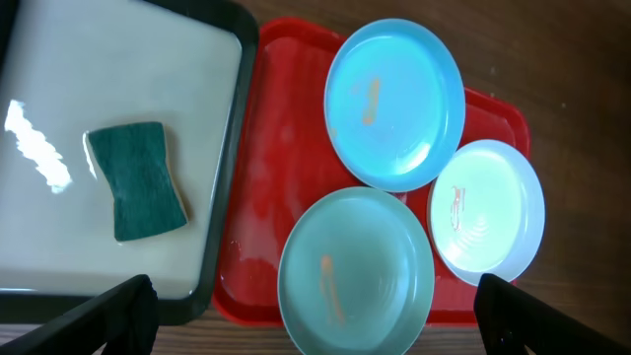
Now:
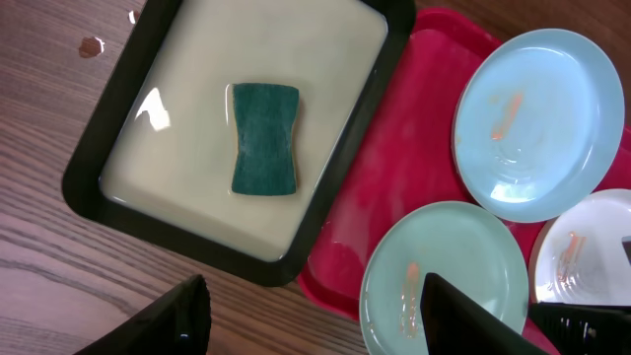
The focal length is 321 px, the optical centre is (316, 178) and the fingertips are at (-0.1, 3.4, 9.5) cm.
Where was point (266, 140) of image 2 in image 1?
[140, 180]
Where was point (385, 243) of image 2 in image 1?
[290, 246]
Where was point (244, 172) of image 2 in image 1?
[124, 217]
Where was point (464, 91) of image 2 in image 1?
[325, 88]
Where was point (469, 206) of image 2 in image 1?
[361, 189]
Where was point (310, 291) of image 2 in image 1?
[230, 314]
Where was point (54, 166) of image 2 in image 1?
out of view
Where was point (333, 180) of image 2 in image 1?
[222, 202]
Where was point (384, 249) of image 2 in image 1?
[292, 252]
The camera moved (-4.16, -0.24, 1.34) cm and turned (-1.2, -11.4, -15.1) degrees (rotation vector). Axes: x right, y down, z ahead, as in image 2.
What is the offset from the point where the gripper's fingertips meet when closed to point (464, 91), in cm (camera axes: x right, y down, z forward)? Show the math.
Match in image 1: (325, 88)
Lens distortion: small
Without the rotation = (325, 88) rotated by (1.2, 11.4, 15.1) degrees = (415, 92)
Shift in x = 415 − 464 = -49 px
Pixels from centre = 415 − 316 = 99 px
Depth = (focal length × move right − pixels from centre × move ahead) ÷ shift = (321 × (-4.16) − 99 × 1.34) ÷ (-49) = (-1335.36 − 132.66) ÷ (-49) = -1468.02 ÷ (-49) = 30.0 cm
Right of the camera ≈ 14.0 cm
Down from the camera ≈ -8.2 cm
From the fingertips = (right, down, depth) − fingertips = (14.0, -8.2, 30.0) − (-0.1, 3.4, 9.5) = (14.1, -11.6, 20.5) cm
If I closed now, would that point be between the fingertips? no
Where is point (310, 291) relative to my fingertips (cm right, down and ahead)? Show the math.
Match in image 1: (230, 314)
Lens distortion: small
Without the rotation = (230, 314) rotated by (1.2, 11.4, 15.1) degrees = (266, 283)
Shift in x = 266 − 310 = -44 px
Pixels from centre = 266 − 316 = -50 px
Depth = (focal length × move right − pixels from centre × move ahead) ÷ shift = (321 × (-4.16) − (-50) × 1.34) ÷ (-44) = (-1335.36 − (-67)) ÷ (-44) = -1268.36 ÷ (-44) = 28.8 cm
Right of the camera = (x − centre x) × depth ÷ focal length = (310 − 316) × 28.8 ÷ 321 = -0.5 cm
Down from the camera = (y − centre y) × depth ÷ focal length = (291 − 178) × 28.8 ÷ 321 = 10.1 cm
From the fingertips = (right, down, depth) − fingertips = (-0.5, 10.1, 28.8) − (-0.1, 3.4, 9.5) = (-0.4, 6.7, 19.3) cm
If I closed now, would that point be between the fingertips? no
